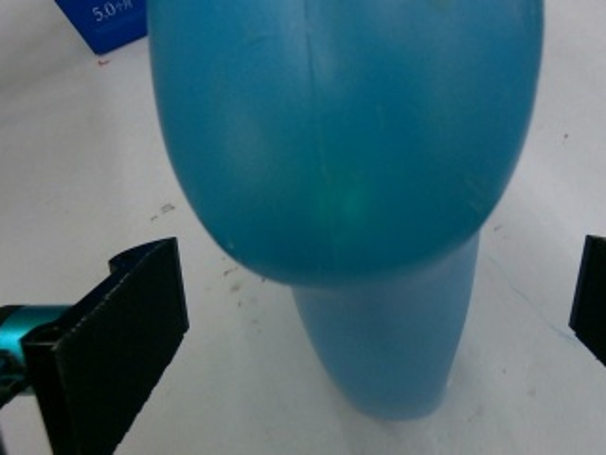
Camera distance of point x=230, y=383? About 188 mm.
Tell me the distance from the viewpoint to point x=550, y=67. About 240 mm.
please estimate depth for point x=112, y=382 About 73 mm.
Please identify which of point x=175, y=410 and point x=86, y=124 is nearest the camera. Point x=175, y=410.
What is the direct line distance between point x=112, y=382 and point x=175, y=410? About 130 mm.
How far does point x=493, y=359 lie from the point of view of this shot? About 165 mm.
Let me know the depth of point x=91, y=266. About 245 mm.
